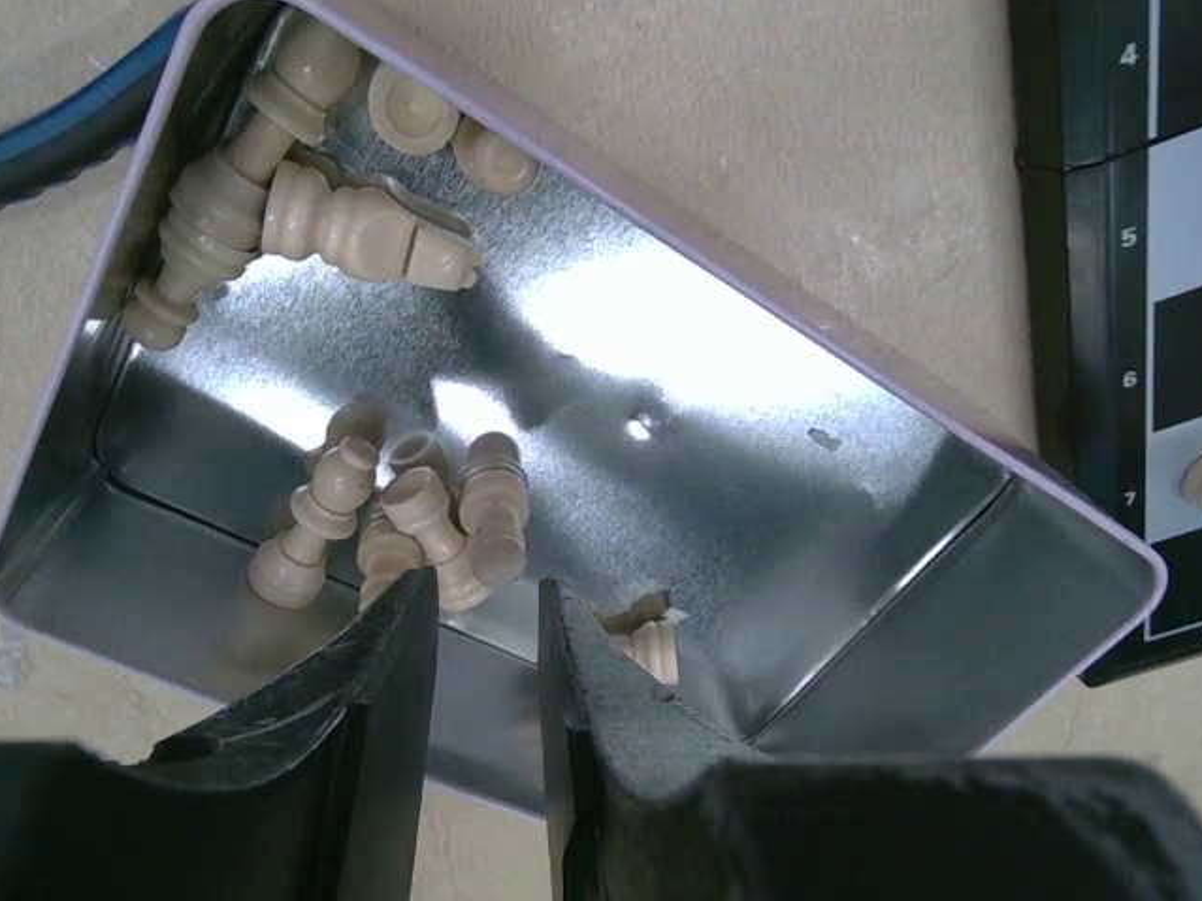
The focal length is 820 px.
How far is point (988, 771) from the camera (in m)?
0.033
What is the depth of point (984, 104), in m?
0.156
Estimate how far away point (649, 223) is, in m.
0.114
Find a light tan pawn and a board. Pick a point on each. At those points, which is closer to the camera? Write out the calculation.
Light tan pawn: at (326, 500), depth ≈ 17.0 cm
Board: at (1165, 100), depth ≈ 14.2 cm
Comparison: 14.2 < 17.0
Closer: board
